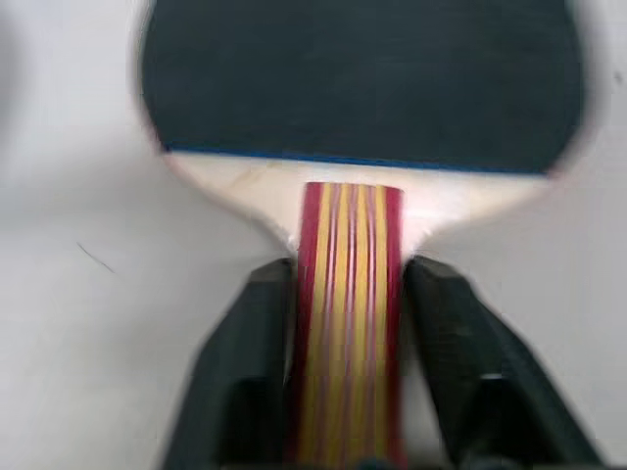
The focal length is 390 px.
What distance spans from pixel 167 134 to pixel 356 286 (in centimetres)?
6.5

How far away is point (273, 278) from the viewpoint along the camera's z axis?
0.261 ft

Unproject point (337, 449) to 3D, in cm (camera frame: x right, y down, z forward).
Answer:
(0.6, 4.1, 7.4)

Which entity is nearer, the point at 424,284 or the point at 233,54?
the point at 424,284

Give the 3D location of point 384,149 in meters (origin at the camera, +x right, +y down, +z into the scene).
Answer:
(0.020, -0.023, 0.104)

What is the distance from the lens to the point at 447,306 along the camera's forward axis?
0.233 ft

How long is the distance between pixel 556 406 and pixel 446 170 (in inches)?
2.41

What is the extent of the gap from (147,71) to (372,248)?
8.5 cm

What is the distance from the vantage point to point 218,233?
11.9 cm

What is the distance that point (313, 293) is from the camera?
8.6cm

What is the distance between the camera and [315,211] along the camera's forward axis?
95 mm

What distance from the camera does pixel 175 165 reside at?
102mm

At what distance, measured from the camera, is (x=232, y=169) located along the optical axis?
0.334ft

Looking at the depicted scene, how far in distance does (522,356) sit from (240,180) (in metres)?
0.074

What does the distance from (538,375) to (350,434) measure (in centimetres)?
3.6

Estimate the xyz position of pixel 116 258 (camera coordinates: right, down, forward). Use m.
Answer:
(-0.058, 0.007, 0.115)

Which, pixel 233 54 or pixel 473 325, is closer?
pixel 473 325

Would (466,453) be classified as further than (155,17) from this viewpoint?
No

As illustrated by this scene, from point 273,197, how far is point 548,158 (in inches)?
3.11

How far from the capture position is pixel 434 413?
0.070 m

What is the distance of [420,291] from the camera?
0.260ft
